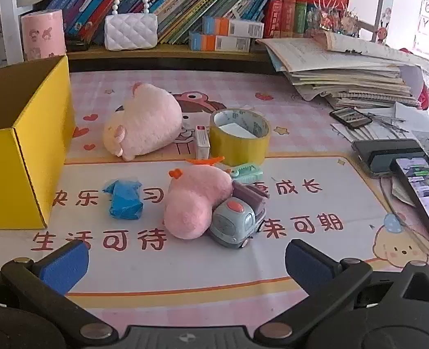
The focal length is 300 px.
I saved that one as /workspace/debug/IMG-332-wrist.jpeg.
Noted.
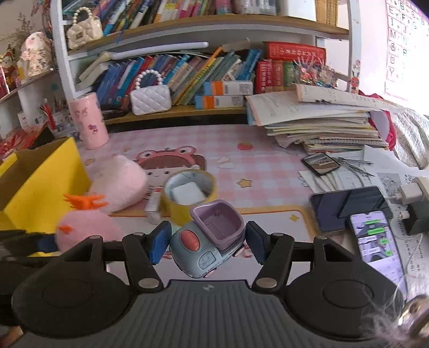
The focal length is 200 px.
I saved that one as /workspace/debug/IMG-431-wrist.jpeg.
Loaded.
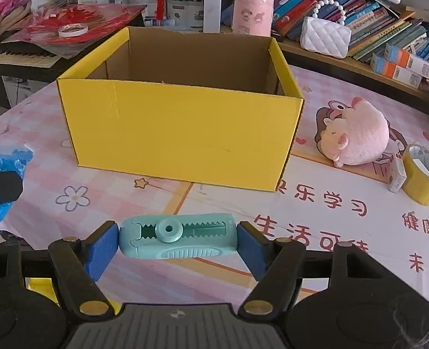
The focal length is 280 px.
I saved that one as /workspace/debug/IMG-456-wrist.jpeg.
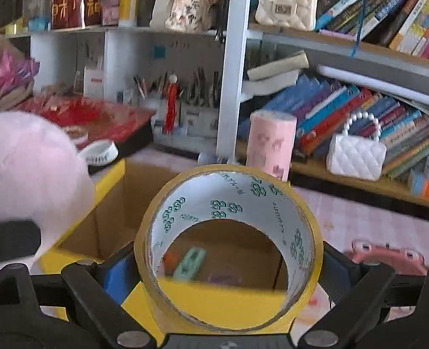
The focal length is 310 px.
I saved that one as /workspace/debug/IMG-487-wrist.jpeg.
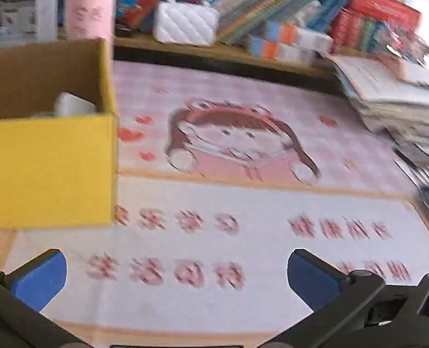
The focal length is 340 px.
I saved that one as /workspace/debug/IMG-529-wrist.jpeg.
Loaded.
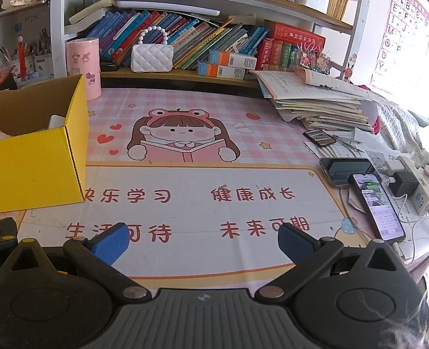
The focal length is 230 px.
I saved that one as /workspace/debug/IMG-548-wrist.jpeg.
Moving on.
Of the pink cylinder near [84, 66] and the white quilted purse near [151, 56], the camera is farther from the white quilted purse.
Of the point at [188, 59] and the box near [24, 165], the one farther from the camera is the point at [188, 59].
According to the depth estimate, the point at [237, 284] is 23.9 cm from the camera.
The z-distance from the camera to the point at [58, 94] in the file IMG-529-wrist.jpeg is 41.7 cm.
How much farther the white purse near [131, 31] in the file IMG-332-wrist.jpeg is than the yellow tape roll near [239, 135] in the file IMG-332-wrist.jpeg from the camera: 21.7 cm.
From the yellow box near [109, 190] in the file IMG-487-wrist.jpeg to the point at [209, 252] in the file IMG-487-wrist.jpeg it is 17.1 cm.
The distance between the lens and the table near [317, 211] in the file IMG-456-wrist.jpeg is 30.3 cm.
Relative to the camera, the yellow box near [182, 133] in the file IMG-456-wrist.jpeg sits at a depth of 26.9 cm.
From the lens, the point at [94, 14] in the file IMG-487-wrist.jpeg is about 84.8 cm away.
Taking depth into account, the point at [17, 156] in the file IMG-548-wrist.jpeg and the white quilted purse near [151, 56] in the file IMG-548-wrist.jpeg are 51.7 cm apart.
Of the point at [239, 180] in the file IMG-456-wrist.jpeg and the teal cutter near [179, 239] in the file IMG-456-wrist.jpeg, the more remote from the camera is the point at [239, 180] in the file IMG-456-wrist.jpeg.
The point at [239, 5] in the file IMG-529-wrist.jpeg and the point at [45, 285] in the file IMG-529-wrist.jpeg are 73.0 cm apart.
